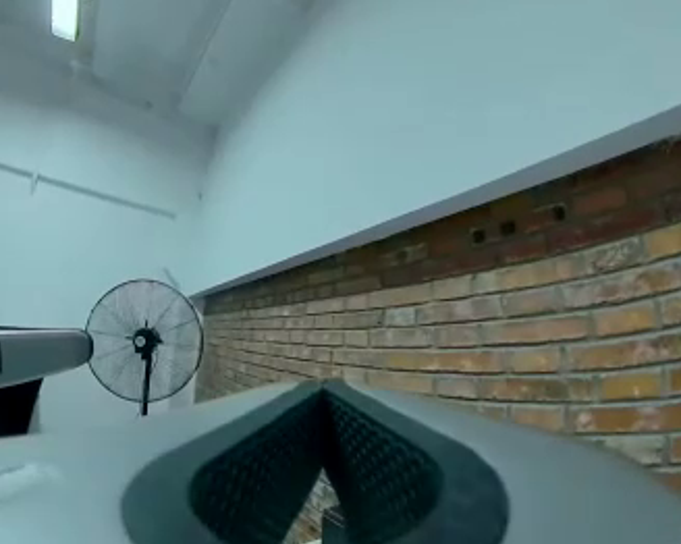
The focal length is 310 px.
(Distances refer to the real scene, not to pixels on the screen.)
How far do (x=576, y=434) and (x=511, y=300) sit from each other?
1.012 ft

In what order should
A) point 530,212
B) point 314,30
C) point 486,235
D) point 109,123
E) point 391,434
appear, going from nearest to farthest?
point 391,434, point 530,212, point 486,235, point 314,30, point 109,123

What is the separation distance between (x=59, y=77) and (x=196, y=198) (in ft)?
5.873

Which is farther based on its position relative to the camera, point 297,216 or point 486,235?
point 297,216

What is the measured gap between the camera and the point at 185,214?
2.668 metres

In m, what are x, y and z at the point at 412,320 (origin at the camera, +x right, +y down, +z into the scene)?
(0.201, 0.140, 0.887)

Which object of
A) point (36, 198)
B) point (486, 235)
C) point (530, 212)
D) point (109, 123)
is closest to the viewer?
point (530, 212)

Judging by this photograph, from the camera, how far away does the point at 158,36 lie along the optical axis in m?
1.784

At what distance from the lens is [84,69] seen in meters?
1.952

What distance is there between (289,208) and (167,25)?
6.383ft

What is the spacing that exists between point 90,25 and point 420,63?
8.671 ft

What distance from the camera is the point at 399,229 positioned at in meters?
0.879

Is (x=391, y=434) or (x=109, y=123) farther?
(x=109, y=123)

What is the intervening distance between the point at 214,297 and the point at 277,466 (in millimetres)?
2530

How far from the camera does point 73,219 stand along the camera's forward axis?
2.016 meters

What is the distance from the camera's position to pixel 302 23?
5.462 ft

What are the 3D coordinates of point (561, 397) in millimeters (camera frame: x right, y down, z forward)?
(435, 261, 551)

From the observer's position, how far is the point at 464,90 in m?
0.670

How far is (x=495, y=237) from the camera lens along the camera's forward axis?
2.372ft

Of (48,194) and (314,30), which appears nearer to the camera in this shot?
(314,30)

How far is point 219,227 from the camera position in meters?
2.090

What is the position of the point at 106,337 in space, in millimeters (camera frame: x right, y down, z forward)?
(-1538, 486, 1801)

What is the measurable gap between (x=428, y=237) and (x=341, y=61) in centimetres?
89.3
